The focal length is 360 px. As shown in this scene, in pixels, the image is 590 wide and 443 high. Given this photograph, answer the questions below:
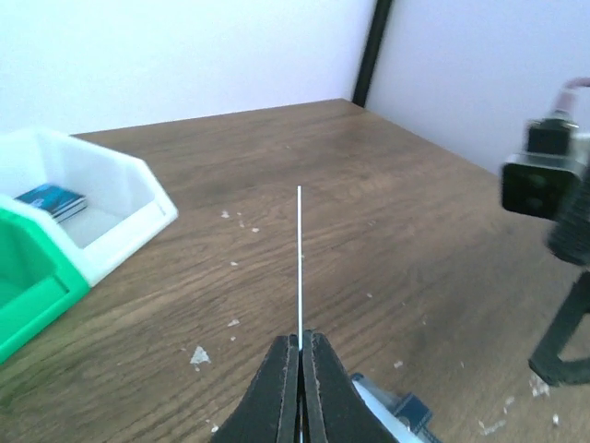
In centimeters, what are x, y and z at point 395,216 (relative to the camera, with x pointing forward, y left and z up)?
(49.9, -13.3, 1.1)

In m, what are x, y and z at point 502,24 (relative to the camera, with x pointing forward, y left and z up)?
(0.632, -0.362, 0.354)

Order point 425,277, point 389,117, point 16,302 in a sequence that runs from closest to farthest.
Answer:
1. point 16,302
2. point 425,277
3. point 389,117

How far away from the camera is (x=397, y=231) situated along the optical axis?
0.473m

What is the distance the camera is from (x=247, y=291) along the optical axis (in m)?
0.353

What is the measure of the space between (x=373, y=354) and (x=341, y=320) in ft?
0.140

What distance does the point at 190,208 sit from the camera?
0.446 metres

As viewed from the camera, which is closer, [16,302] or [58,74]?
[16,302]

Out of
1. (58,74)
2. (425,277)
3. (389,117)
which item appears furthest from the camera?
(389,117)

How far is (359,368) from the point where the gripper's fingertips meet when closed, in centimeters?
23.1

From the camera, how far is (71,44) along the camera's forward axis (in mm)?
488

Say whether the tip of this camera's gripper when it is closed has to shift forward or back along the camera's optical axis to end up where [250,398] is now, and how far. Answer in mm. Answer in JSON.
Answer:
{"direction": "back", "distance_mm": 34}

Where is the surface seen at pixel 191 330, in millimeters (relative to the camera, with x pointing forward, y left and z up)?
(308, 92, -91)

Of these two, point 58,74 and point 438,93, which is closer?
point 58,74

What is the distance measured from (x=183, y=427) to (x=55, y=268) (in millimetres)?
155

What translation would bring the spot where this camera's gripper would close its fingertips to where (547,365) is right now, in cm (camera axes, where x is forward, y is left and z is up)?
(8.9, -12.7, -3.8)

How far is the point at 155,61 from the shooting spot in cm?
56.9

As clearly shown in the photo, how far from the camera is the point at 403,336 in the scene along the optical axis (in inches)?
13.28

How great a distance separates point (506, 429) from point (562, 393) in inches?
3.05

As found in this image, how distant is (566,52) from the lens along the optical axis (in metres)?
0.574

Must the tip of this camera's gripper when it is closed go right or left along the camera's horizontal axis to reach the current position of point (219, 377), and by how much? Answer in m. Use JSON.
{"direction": "left", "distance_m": 0.062}

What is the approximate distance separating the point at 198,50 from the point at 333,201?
35.2 centimetres

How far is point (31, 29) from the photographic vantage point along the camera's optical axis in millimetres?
454

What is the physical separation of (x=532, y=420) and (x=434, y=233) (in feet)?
0.796

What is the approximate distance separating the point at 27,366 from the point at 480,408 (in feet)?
1.151

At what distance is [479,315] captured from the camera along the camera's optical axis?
37.3 cm

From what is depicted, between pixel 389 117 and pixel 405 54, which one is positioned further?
pixel 389 117
